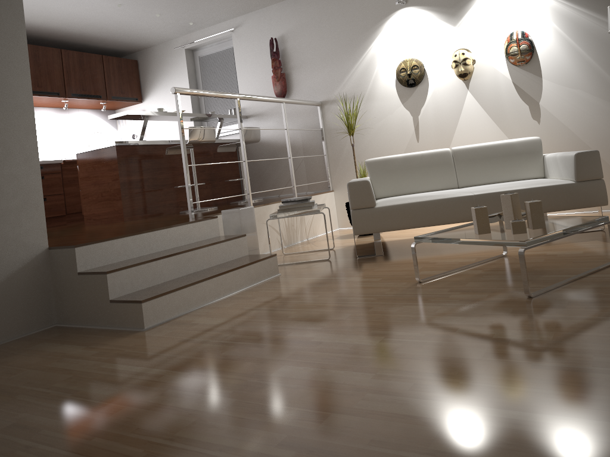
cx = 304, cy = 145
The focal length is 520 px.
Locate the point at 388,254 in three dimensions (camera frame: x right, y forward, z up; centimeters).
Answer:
(62, 388, -82)

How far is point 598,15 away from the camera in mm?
4604

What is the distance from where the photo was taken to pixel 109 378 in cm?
200

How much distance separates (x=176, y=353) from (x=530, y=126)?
3.95m

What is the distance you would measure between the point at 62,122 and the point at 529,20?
599 cm

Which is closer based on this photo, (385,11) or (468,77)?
(468,77)

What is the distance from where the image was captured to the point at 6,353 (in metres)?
2.56

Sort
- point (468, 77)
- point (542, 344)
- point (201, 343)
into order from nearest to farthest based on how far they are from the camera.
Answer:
point (542, 344)
point (201, 343)
point (468, 77)

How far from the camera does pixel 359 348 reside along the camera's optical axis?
6.42ft

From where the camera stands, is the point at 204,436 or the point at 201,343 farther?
the point at 201,343

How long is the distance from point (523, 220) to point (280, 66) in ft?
14.0

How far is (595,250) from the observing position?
3.11 metres

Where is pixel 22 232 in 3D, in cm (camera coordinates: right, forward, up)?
(-159, 294, -49)

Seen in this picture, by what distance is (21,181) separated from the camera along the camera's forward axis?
9.75 ft

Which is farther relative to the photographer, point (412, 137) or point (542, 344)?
point (412, 137)

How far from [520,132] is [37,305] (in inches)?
166

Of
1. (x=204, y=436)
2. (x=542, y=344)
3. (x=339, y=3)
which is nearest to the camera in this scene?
(x=204, y=436)

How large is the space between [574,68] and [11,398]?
15.7 feet

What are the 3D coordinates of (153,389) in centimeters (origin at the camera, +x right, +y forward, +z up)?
(-53, 182, -85)

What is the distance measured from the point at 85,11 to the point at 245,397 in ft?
17.2

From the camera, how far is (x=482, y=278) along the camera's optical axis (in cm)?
278

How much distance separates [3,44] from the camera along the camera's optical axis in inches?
118

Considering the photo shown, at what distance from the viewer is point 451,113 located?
17.4 feet
